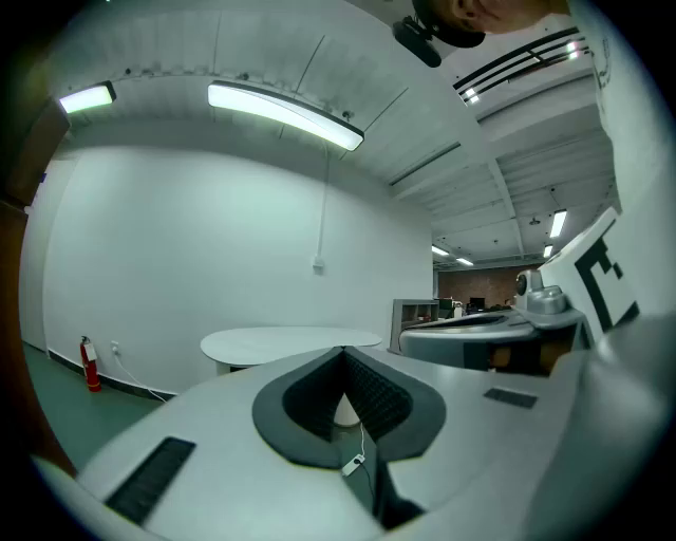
farther one between pixel column 444, row 135 and pixel column 327, row 162 ... pixel column 327, row 162
lens-to-pixel column 225, row 304 distance ... 3.4 ft
less depth (pixel column 444, row 354 vs pixel column 368, row 278) ... pixel column 444, row 354
pixel column 471, row 291 vs pixel column 336, row 219 nearer camera ... pixel column 336, row 219
line length pixel column 444, row 135 to pixel column 327, row 162 ... 4.0 ft
